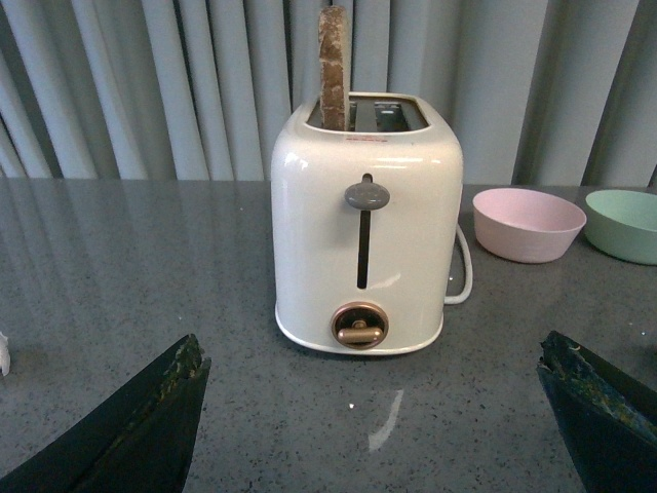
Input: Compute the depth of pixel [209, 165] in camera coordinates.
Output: Looks like 65.5 cm.
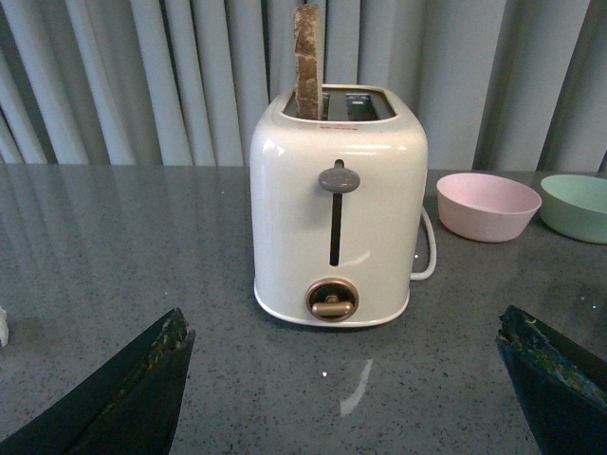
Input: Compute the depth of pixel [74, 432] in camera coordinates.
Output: Looks like 6.0 cm.
